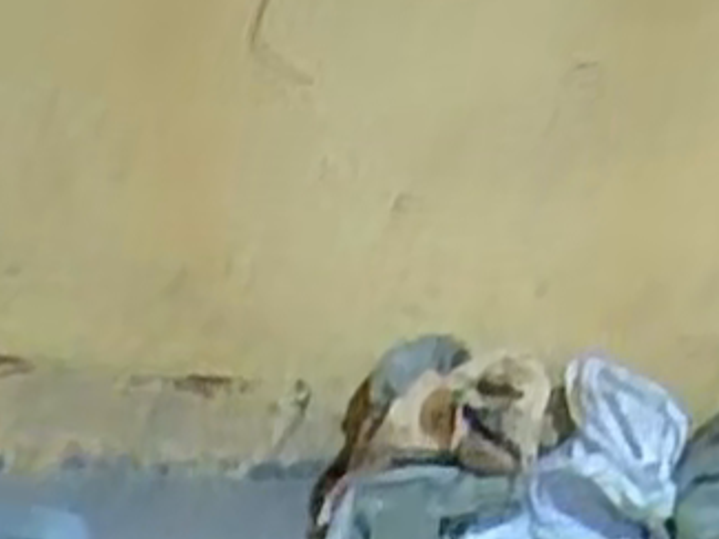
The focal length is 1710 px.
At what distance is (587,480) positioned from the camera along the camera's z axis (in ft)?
9.285

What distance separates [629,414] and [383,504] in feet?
1.738

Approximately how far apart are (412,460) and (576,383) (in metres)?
0.342

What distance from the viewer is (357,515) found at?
261.2cm

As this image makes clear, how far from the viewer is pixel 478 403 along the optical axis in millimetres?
2711

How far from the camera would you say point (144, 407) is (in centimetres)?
293.0

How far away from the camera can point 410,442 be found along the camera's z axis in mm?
2759

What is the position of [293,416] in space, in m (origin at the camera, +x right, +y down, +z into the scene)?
(-0.114, 0.254, 2.948)

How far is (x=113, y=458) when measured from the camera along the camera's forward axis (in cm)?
290.7

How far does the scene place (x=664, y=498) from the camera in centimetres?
288.8

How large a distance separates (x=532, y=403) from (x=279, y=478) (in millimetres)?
466

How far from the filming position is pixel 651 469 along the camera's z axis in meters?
2.912

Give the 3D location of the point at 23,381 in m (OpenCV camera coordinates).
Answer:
(-0.571, 0.189, 2.860)

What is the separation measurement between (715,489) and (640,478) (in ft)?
0.415

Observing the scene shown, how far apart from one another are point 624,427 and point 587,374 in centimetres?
11.6

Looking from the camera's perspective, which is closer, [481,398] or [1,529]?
[1,529]

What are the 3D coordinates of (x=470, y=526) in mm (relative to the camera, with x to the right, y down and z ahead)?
(175, 410, 2727)

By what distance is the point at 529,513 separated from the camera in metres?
2.768

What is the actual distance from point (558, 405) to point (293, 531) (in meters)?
0.497
